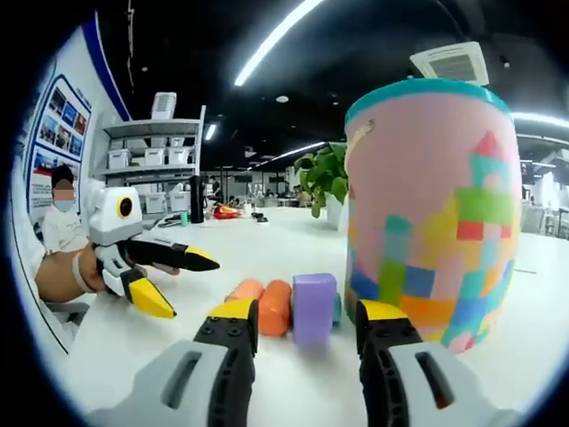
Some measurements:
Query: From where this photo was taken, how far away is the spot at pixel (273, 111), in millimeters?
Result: Depth: 3580 mm.
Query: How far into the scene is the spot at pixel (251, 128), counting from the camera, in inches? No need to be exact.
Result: 172 in or so.
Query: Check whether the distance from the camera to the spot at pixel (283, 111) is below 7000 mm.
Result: yes
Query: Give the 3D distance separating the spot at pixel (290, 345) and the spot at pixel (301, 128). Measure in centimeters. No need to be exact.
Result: I'd say 486 cm.
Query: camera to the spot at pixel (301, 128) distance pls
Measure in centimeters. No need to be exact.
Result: Estimated at 442 cm.
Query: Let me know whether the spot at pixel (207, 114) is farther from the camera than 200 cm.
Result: yes
